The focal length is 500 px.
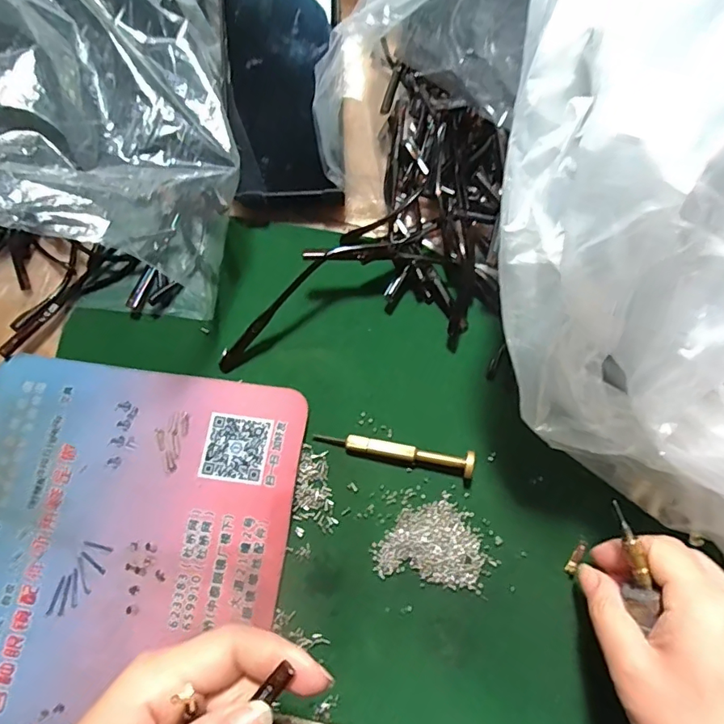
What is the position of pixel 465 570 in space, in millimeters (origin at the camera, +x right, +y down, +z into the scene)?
(58, 116, 280)

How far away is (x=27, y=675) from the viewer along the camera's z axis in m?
0.271

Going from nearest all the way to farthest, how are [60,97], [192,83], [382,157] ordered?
[60,97] → [192,83] → [382,157]

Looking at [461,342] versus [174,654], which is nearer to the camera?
[174,654]

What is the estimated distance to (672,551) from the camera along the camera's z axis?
0.230m

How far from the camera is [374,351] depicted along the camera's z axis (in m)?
0.320

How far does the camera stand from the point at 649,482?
28.7 cm

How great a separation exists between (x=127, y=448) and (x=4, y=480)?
0.241 feet

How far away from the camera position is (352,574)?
0.282m

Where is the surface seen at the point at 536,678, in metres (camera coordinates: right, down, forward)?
(0.092, 0.167, 0.266)

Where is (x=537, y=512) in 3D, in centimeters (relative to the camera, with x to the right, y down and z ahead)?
(10.1, 8.7, 29.0)

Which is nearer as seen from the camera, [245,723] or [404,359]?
[245,723]

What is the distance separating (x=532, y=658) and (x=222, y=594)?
171mm

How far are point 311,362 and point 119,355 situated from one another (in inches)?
4.81

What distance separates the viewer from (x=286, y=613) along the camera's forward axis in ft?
0.908

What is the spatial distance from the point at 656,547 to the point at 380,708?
163 millimetres

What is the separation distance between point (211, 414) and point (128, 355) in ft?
0.226

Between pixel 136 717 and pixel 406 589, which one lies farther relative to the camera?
pixel 406 589

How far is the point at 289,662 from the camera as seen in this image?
192 millimetres

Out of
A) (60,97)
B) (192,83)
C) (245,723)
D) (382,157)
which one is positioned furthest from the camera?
(382,157)

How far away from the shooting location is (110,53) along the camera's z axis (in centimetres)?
27.0

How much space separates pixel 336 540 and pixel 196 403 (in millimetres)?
117

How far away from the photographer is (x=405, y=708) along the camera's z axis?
266 millimetres
